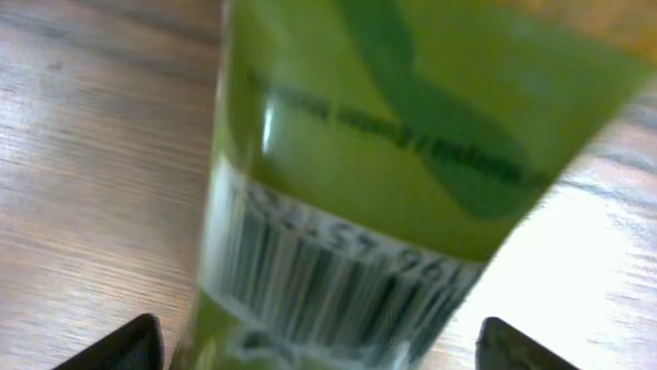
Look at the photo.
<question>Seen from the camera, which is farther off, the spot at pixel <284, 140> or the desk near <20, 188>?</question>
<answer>desk near <20, 188></answer>
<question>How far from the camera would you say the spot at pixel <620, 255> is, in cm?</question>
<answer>11.3</answer>
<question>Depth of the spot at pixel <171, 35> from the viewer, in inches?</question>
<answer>3.7</answer>
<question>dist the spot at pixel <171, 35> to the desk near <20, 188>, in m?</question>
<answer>0.071</answer>
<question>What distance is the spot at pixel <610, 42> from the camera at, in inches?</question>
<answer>3.2</answer>
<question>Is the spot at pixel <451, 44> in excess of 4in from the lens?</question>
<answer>No</answer>
